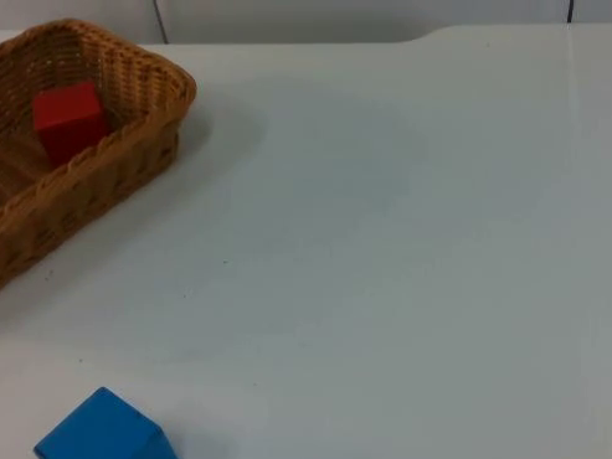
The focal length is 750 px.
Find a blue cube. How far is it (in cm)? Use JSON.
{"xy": [108, 458], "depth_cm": 39.2}
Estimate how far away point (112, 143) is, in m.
0.542
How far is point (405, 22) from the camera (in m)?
0.735
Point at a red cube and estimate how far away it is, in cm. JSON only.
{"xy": [71, 120], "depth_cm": 56.8}
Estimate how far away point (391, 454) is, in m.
0.436
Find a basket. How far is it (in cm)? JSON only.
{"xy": [93, 168], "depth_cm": 53.1}
